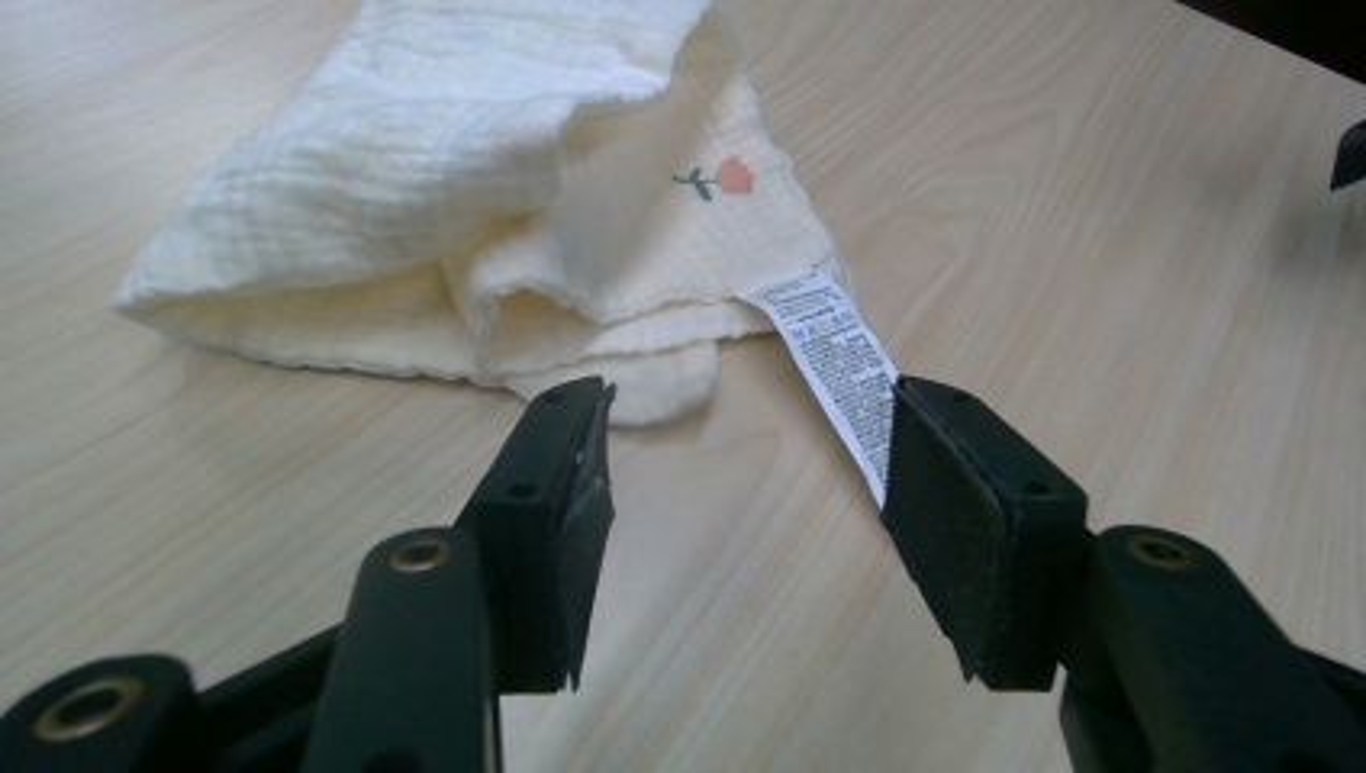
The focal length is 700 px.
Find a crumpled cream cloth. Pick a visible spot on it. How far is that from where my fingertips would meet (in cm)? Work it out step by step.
Where the fingertips would meet: pixel (742, 433), depth ≈ 11.4 cm
Crumpled cream cloth: pixel (468, 207), depth ≈ 16.6 cm
Forward = object depth - fingertip depth = 16.6 - 11.4 = 5.2 cm
Right of the fingertips ≈ -6.1 cm
Down from the fingertips ≈ -5.0 cm
Distance = √(forward² + right² + down²) = √(5.2² + (-6.1)² + (-5.0)²) = 9.4 cm
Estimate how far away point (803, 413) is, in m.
0.208
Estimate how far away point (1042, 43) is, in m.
0.364
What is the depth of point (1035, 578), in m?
0.072
